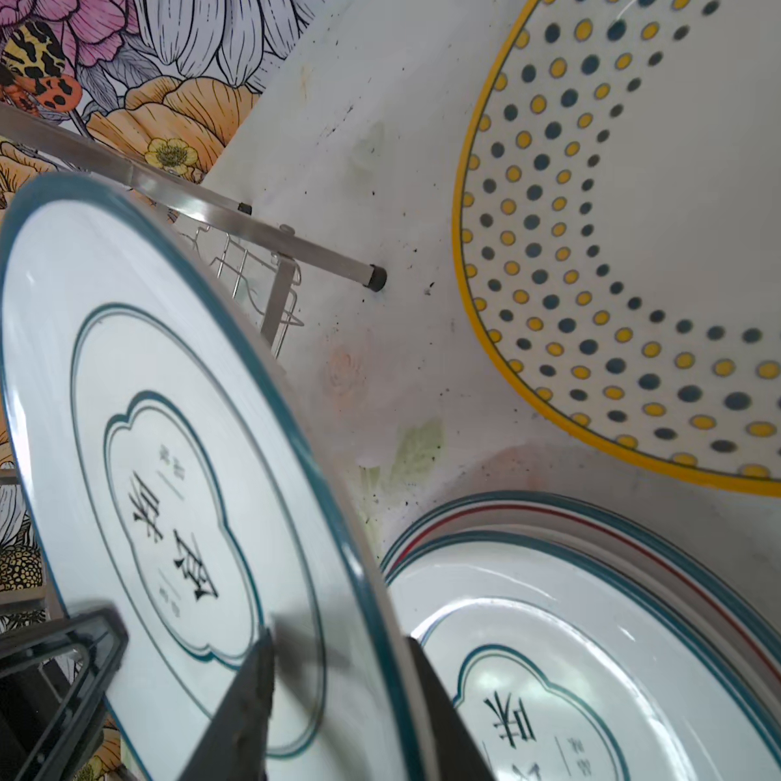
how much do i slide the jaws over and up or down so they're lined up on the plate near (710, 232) 13.8 centimeters right; 7.0 centimeters up
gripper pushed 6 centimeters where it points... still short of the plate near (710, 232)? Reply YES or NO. YES
